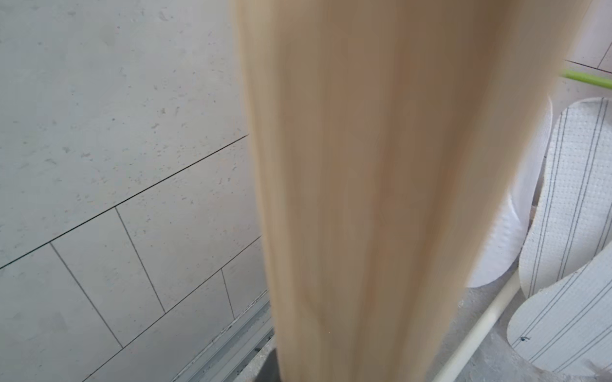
Is the separation between point (29, 88) and the camera under 8 centimeters?
[A] Yes [B] No
=> [B]
Is the separation between point (541, 336) and the camera under 10 centimeters?
[A] No [B] Yes
=> [A]
Is the separation between point (4, 244) and the camera under 9 centimeters?
[A] No [B] Yes
=> [A]
